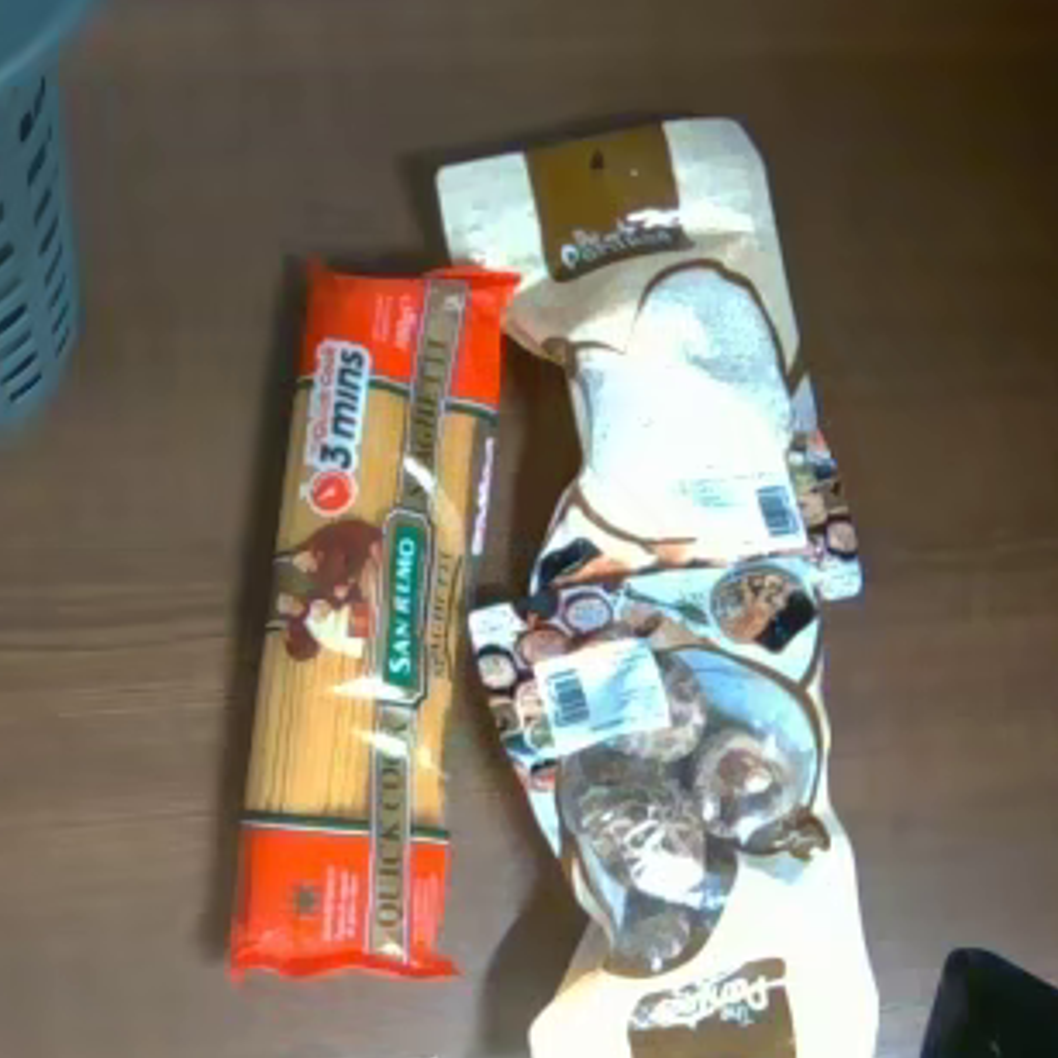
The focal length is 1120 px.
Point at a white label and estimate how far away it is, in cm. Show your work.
Pixel: (601, 684)
Edges: (544, 710), (661, 678)
Size in the image = √((661 - 544)² + (710 - 678)²) = 121 px
Physical size ≈ 5.0 cm
Distance from the camera = focal length × physical size / size in the image = 1120 × 5.0 / 121 = 46.3 cm
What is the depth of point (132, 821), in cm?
45.7
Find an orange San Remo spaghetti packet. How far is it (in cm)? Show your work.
Pixel: (394, 422)
Edges: (340, 966), (402, 279)
Size in the image = √((402 - 340)² + (966 - 279)²) = 690 px
Physical size ≈ 27.9 cm
Distance from the camera = focal length × physical size / size in the image = 1120 × 27.9 / 690 = 45.3 cm
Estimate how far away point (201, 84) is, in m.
0.525
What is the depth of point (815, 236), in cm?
54.8
